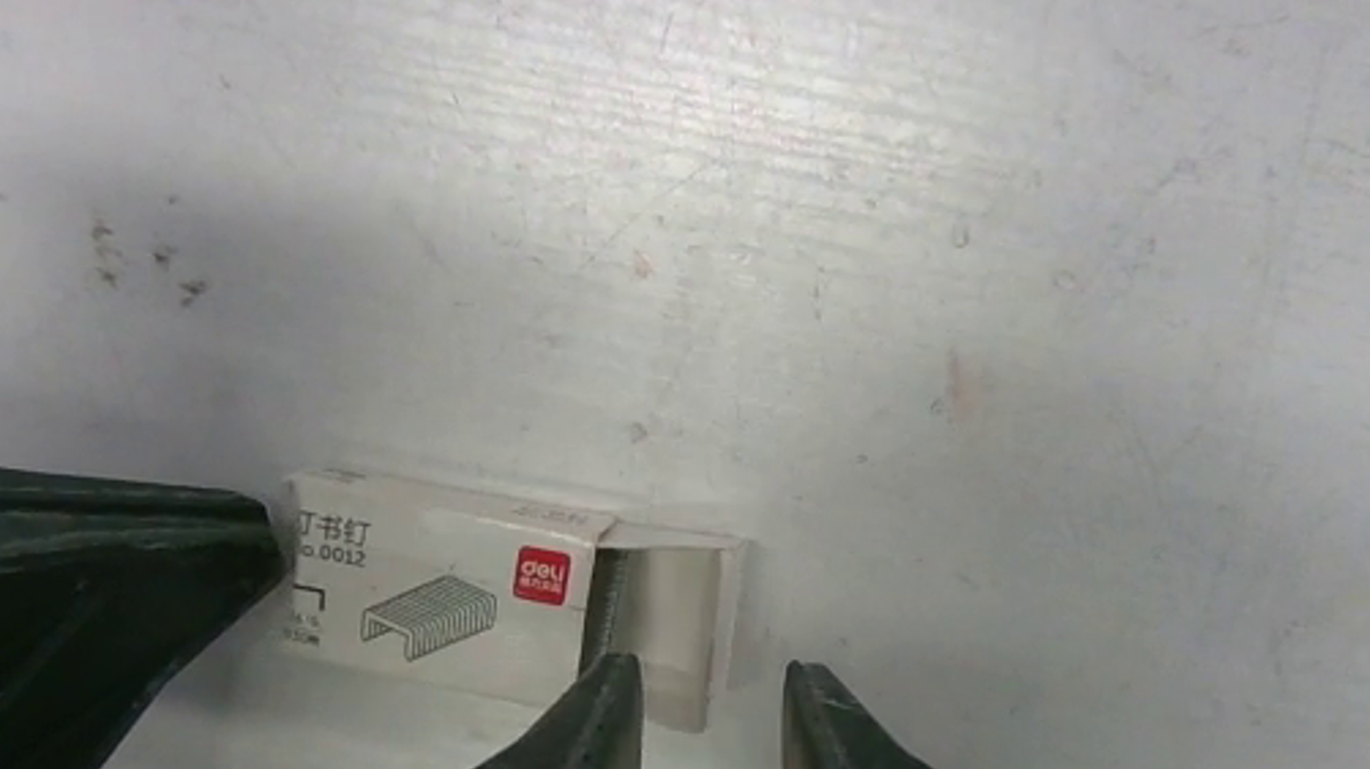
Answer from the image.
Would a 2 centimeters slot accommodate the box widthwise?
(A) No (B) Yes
A
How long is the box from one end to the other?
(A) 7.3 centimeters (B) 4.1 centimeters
A
